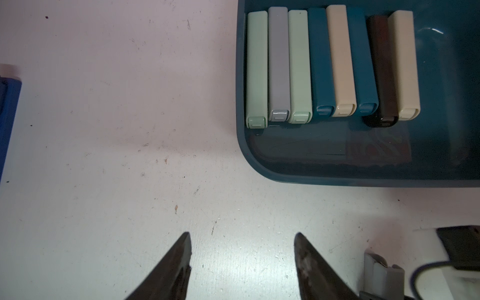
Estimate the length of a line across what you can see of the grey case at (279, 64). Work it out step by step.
Physical span ≈ 2.8 cm
Edge pixels: (268, 64), (289, 64)
Span in the image = 289 - 268 = 21 px
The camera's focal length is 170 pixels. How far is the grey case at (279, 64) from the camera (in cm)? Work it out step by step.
Distance from the camera = focal length × physical span / span in the image = 170 × 2.8 / 21 = 22.7 cm
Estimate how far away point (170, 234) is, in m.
0.221
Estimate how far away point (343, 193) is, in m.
0.237
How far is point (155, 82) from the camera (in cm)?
24.3
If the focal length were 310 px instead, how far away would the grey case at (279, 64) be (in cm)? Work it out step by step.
Distance from the camera = focal length × physical span / span in the image = 310 × 2.8 / 21 = 41.3 cm
